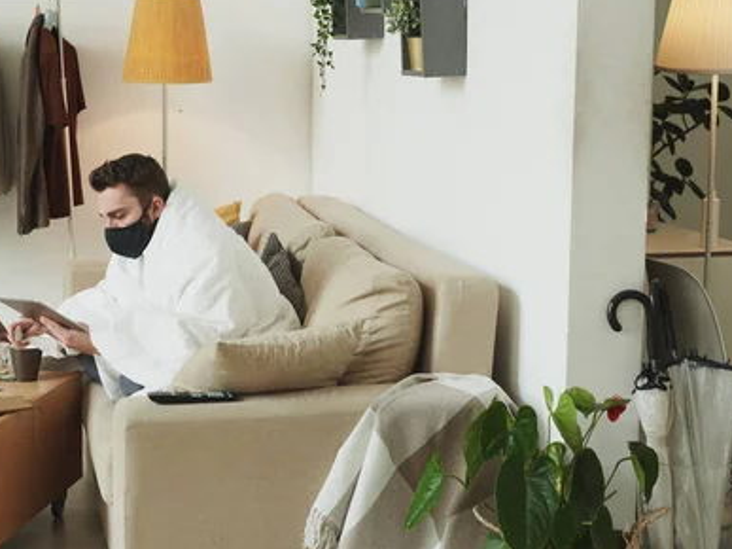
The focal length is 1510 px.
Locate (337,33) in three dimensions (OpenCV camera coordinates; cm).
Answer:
(-10, -88, 549)

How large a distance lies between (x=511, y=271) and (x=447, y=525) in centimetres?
69

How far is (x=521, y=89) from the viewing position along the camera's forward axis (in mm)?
3766

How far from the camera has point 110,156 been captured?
6393 millimetres

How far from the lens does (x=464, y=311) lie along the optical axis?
12.3 ft

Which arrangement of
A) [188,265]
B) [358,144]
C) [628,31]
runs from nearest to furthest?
1. [628,31]
2. [188,265]
3. [358,144]

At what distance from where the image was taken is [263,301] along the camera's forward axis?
4207 millimetres

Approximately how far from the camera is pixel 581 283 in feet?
11.6

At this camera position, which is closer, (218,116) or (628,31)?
(628,31)

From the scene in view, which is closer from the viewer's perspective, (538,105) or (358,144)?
(538,105)

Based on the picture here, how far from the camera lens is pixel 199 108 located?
21.1 feet

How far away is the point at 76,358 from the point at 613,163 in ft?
5.83

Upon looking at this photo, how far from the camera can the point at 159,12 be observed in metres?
5.82

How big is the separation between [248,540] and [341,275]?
0.84 m

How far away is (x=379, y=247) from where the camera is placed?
4.42 meters

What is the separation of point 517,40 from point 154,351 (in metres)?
1.25

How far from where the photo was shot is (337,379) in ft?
12.4

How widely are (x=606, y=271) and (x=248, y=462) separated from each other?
957mm

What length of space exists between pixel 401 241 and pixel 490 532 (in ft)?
3.80

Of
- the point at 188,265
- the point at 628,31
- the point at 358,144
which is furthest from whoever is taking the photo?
the point at 358,144

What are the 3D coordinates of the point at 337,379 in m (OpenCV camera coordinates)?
(-0.07, 0.26, 3.77)

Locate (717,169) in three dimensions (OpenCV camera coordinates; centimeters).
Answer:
(162, -48, 700)
